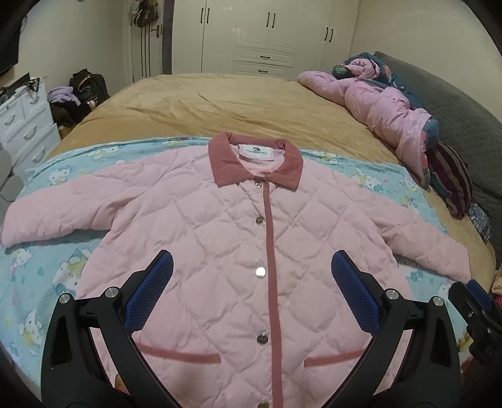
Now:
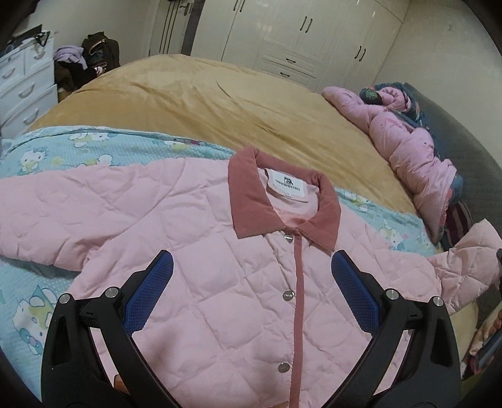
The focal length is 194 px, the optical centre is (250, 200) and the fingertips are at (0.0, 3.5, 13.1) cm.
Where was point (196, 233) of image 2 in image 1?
[190, 189]
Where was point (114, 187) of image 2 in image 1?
[131, 172]
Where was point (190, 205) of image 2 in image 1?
[184, 173]
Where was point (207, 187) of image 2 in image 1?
[194, 161]
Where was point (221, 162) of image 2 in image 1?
[203, 146]
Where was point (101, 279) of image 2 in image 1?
[126, 225]
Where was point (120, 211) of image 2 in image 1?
[137, 185]
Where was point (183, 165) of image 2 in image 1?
[177, 152]
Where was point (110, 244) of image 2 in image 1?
[132, 203]
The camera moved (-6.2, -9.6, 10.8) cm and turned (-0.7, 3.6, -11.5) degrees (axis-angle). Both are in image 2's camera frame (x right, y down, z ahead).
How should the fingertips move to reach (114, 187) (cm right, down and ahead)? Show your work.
Match in image 1: (131, 172)
Lens distortion: too large to triangulate
Depth by eye ~ 23.4 cm
Right of the camera ~ -20.0 cm
Down from the camera ~ -1.8 cm
Offset = (right, down, depth) - fingertips = (-20.0, -1.8, 23.4) - (0.0, 3.5, 13.1) = (-20.0, -5.3, 10.3) cm
Would the fingertips close on that exact spot? no
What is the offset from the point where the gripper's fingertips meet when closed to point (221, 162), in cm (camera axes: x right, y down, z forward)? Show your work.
Match in image 1: (203, 146)
Lens distortion: too large to triangulate
Depth by eye ~ 34.2 cm
Right of the camera ~ -5.3 cm
Down from the camera ~ -6.7 cm
Offset = (right, down, depth) - fingertips = (-5.3, -6.7, 34.2) - (0.0, 3.5, 13.1) = (-5.3, -10.2, 21.1) cm
Would the fingertips close on that exact spot? no
